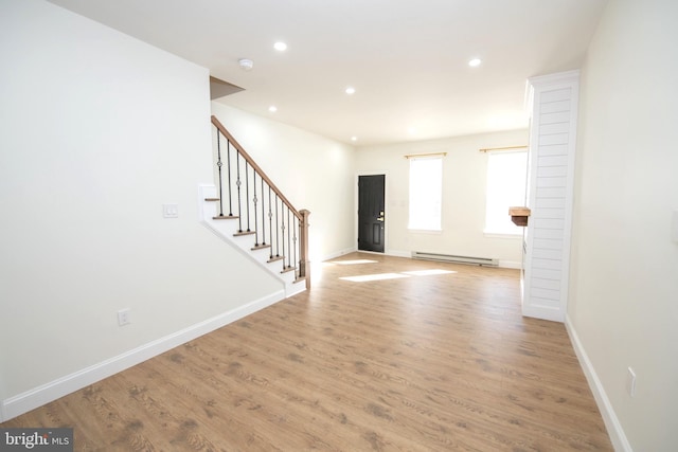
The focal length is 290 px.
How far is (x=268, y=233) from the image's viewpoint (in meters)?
4.97

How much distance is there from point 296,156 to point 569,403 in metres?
5.07

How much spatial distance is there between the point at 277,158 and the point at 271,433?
430cm

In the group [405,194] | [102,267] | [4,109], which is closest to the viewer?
[4,109]

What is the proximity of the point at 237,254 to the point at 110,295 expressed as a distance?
4.16 ft

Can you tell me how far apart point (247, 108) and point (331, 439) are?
4237 mm

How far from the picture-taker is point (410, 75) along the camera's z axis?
3168mm

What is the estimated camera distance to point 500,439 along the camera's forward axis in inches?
66.2

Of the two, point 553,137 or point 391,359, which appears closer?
point 391,359

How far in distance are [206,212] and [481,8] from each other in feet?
9.63

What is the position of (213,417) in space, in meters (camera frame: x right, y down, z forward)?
(-0.81, 1.23, 1.88)

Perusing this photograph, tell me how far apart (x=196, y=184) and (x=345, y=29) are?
200cm

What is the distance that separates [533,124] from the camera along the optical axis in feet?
10.9

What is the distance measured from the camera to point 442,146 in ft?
21.1

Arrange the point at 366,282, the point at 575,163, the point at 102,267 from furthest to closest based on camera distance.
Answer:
the point at 366,282
the point at 575,163
the point at 102,267

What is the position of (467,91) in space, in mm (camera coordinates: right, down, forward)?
(1605, -1678, 3645)

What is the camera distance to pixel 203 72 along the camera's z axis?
119 inches

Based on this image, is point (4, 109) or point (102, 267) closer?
point (4, 109)

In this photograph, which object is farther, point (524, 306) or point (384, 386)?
point (524, 306)

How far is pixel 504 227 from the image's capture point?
5.96m

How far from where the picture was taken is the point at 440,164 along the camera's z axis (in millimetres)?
6562

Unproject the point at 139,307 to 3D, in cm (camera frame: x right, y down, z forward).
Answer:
(-174, 71, 255)

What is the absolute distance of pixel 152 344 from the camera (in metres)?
2.63
